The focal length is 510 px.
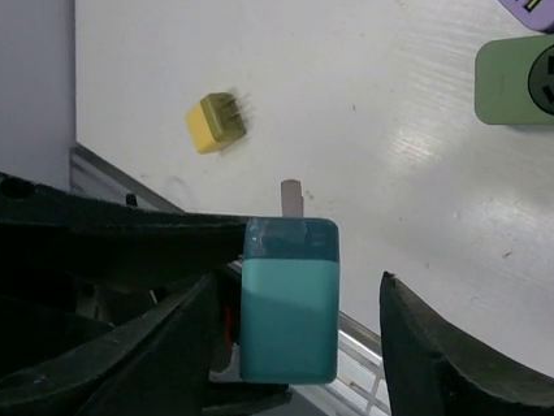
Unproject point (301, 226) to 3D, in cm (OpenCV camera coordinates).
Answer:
(0.7, 0.5, 14.0)

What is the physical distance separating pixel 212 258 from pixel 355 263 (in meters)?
0.245

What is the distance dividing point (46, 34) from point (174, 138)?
0.739 ft

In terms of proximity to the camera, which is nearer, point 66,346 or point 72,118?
point 66,346

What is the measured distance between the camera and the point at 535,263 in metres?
0.303

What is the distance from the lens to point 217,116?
17.57 inches

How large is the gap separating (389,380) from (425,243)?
9.71 inches

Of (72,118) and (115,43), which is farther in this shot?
(72,118)

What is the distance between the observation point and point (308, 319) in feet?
0.438

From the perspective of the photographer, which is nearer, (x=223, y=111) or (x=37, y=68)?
(x=223, y=111)

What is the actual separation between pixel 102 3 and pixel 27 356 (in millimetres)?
504

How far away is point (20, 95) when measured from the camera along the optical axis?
2.045ft

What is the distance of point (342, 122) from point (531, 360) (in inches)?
8.31

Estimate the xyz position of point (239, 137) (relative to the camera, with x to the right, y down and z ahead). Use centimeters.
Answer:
(-3.3, -6.3, 46.4)

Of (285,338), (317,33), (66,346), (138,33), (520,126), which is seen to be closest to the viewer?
(285,338)

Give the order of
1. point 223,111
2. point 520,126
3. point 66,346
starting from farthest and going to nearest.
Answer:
point 223,111, point 520,126, point 66,346

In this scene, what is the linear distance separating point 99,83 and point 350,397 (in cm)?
45.0

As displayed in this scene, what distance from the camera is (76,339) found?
0.185m

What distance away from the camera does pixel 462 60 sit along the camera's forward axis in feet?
1.022

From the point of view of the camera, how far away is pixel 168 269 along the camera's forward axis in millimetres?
181

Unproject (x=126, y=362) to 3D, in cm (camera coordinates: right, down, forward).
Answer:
(-2.5, 2.6, 8.6)

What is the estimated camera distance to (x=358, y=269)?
1.318ft

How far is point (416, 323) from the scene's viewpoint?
0.333ft
